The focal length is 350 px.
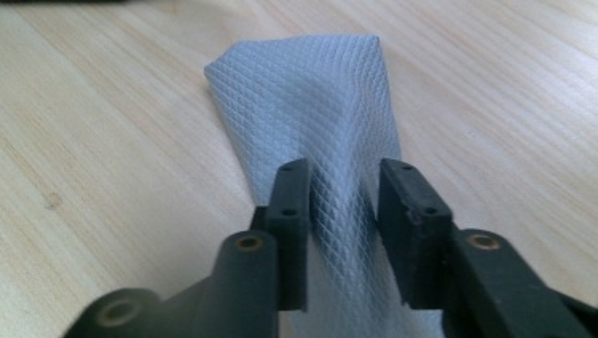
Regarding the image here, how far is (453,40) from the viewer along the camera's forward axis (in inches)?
6.22

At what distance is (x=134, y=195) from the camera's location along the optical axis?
128mm

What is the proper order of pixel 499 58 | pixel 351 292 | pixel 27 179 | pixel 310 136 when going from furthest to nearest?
pixel 499 58 > pixel 27 179 > pixel 310 136 > pixel 351 292

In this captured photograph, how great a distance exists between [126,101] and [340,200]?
0.100 m

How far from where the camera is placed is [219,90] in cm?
12.1

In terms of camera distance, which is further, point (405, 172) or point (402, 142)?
point (402, 142)

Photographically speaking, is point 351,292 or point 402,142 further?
point 402,142

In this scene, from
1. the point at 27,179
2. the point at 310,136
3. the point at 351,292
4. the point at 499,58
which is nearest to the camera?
the point at 351,292

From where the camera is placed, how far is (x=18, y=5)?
0.155m

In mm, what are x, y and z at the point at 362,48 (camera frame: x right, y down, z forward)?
(24, -45, 129)

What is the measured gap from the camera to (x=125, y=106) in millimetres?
140

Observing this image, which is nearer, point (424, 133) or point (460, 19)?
point (424, 133)

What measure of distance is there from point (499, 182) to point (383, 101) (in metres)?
0.058

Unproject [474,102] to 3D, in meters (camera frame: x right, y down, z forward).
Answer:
(0.076, -0.029, 0.147)

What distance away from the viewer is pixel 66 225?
0.405ft

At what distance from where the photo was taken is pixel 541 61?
0.512 ft

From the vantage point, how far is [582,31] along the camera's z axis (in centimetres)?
16.3

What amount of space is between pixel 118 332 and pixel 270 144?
6.9cm

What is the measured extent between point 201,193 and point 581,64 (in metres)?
0.180

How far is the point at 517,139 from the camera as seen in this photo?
0.462 feet

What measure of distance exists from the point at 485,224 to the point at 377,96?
0.063m

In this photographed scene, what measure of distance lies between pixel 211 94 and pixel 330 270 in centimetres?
9.1

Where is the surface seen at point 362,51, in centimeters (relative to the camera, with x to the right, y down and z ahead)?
(2.4, -4.4, 12.8)
